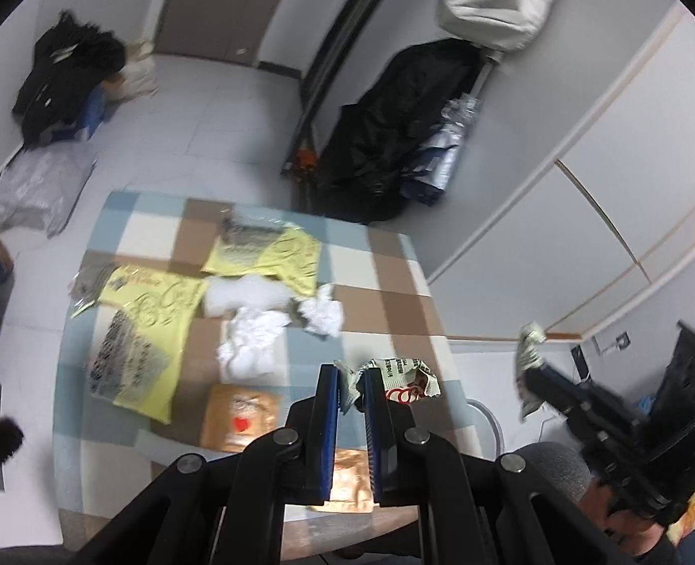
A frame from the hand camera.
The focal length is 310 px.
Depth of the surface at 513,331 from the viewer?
96.8 centimetres
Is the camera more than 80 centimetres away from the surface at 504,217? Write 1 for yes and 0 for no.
0
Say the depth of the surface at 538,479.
5.1 centimetres
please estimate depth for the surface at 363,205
59.2 centimetres
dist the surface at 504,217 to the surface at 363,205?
26.5 centimetres
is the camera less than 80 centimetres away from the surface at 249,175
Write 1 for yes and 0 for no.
0
